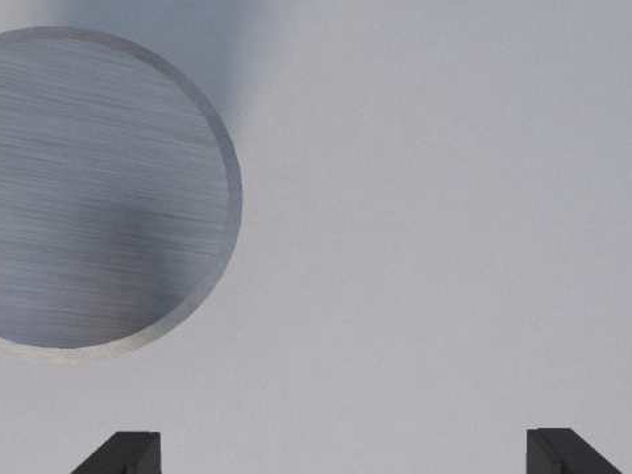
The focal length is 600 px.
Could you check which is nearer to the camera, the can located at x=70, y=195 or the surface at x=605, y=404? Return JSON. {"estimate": "can located at x=70, y=195"}
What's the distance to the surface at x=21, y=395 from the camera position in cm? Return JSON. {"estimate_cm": 22.8}
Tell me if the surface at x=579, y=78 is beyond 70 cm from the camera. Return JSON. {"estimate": false}
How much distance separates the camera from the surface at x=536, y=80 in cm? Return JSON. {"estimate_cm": 28.8}
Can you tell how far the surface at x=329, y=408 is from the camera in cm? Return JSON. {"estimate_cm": 26.0}
